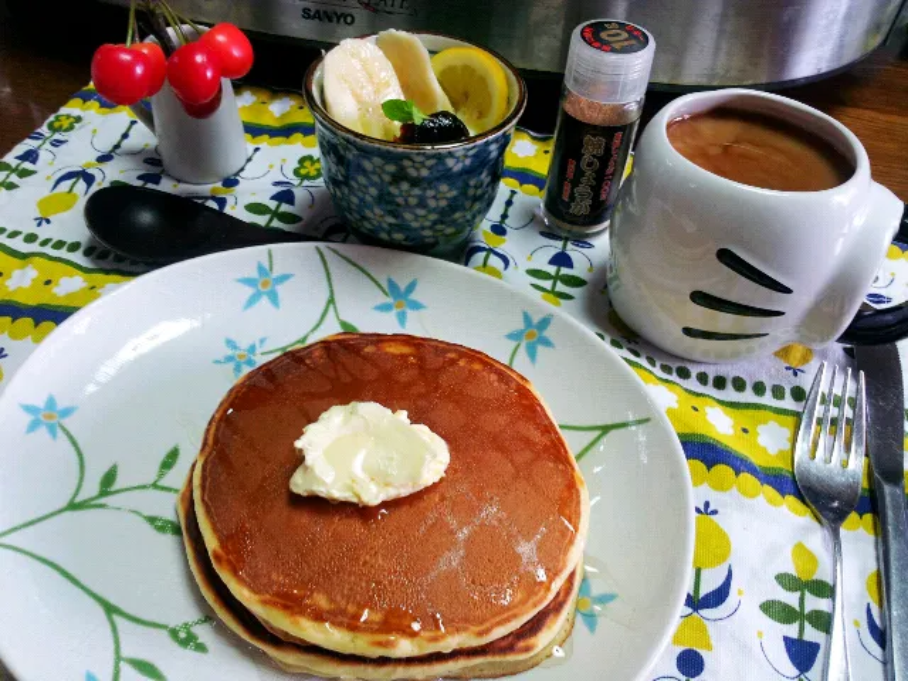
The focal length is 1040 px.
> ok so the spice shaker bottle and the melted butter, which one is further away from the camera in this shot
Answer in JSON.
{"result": "spice shaker bottle"}
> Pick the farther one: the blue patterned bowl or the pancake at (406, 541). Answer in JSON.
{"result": "blue patterned bowl"}
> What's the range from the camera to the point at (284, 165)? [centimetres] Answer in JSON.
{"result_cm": 49.6}
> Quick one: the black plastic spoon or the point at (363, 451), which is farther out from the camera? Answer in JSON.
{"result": "black plastic spoon"}
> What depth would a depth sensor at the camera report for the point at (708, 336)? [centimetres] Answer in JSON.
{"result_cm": 40.2}
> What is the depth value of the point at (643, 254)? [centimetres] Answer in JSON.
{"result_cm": 39.7}
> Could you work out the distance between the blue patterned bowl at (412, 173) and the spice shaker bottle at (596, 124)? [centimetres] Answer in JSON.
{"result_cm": 8.2}
